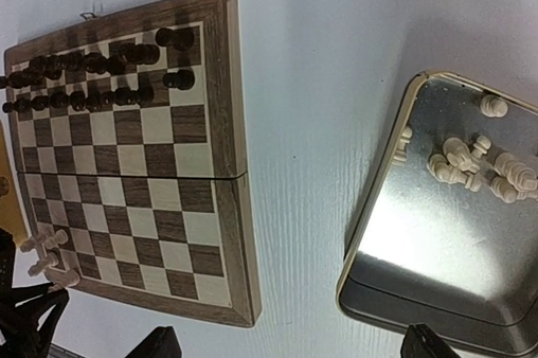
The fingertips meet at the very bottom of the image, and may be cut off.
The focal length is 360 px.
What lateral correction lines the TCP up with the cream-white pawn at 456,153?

Right 4.3 in

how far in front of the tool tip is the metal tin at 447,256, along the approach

5.8 in

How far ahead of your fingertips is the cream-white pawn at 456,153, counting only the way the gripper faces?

5.5 in

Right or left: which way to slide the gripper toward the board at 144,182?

Left

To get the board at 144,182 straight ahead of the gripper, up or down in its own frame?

Down

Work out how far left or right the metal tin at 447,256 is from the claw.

Right 5.1 in

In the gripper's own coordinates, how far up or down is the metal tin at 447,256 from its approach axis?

Down 4.1 in

